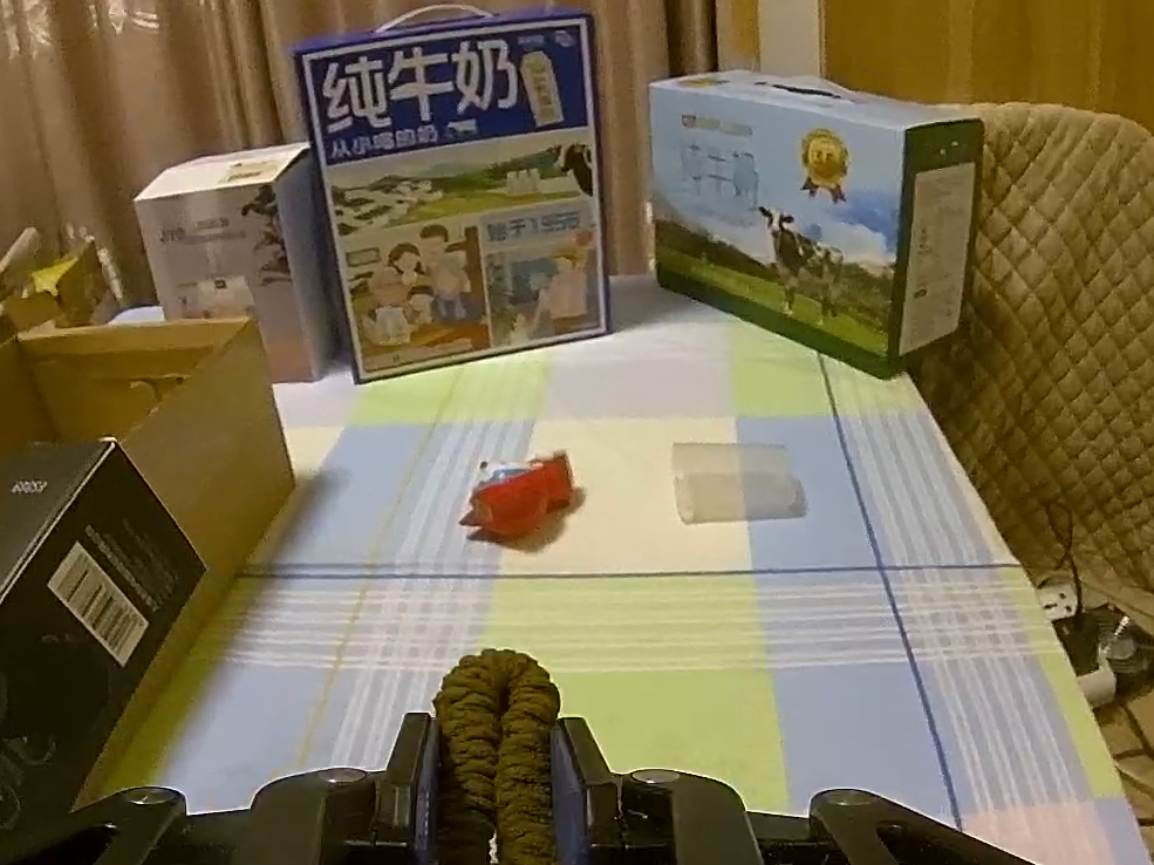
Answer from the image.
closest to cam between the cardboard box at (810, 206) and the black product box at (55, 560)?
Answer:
The black product box
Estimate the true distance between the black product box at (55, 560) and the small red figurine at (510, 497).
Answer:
Roughly 35.7cm
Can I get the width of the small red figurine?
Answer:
Roughly 4.4cm
